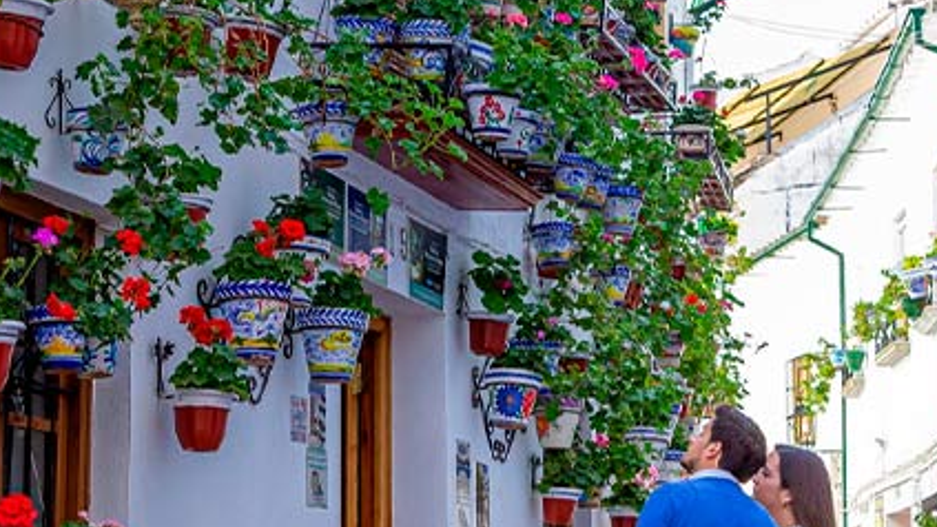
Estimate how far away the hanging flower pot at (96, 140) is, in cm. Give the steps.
Edge pixels: (93, 107), (93, 174)
Real span ≈ 20.4 cm
Span in the image = 174 − 107 = 67 px
Focal length ≈ 2260 px
Depth = focal length × real span ÷ span in the image = 2260 × 20.4 ÷ 67 = 688.1 cm
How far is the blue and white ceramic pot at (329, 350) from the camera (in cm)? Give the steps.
Edge pixels: (332, 307), (332, 384)
Real span ≈ 28.6 cm
Span in the image = 384 − 307 = 77 px
Depth = focal length × real span ÷ span in the image = 2260 × 28.6 ÷ 77 = 839.4 cm
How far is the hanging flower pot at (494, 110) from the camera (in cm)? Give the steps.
Edge pixels: (486, 84), (486, 143)
Real span ≈ 24.8 cm
Span in the image = 143 − 84 = 59 px
Depth = focal length × real span ÷ span in the image = 2260 × 24.8 ÷ 59 = 950.0 cm
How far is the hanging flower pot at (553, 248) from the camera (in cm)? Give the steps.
Edge pixels: (554, 219), (554, 278)
Real span ≈ 30.5 cm
Span in the image = 278 − 219 = 59 px
Depth = focal length × real span ÷ span in the image = 2260 × 30.5 ÷ 59 = 1168.3 cm
